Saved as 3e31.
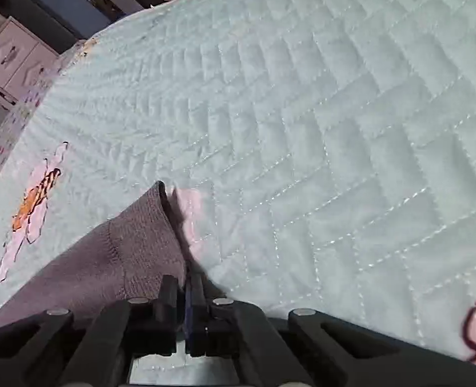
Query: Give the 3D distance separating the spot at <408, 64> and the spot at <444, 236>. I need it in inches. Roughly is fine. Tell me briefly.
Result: Around 3 inches, point to point.
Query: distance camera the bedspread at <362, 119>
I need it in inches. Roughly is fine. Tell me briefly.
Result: I'd estimate 5 inches.
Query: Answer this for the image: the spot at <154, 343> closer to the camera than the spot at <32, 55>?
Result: Yes
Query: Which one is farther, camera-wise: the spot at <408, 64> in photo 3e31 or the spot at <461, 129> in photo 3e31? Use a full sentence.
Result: The spot at <408, 64> in photo 3e31 is the more distant one.
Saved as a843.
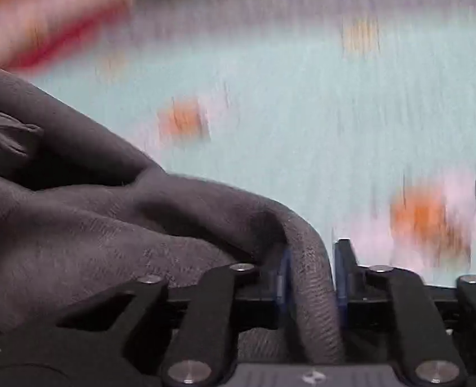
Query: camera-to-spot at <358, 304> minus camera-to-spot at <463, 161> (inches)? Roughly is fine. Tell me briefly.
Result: -10 inches.
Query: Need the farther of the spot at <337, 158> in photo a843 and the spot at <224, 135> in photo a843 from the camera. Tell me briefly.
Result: The spot at <224, 135> in photo a843, by depth.
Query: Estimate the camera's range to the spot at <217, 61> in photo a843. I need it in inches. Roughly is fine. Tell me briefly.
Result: Somewhere near 31 inches.
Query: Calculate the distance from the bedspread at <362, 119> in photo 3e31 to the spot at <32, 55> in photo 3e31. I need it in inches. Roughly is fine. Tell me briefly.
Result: I get 91 inches.
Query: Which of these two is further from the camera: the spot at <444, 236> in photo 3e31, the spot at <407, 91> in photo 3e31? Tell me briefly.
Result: The spot at <407, 91> in photo 3e31, by depth.
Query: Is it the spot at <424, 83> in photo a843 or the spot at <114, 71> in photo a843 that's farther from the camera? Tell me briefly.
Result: The spot at <114, 71> in photo a843 is more distant.
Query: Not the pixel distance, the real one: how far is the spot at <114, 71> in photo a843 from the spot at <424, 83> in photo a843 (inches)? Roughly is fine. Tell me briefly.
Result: 28 inches or so.
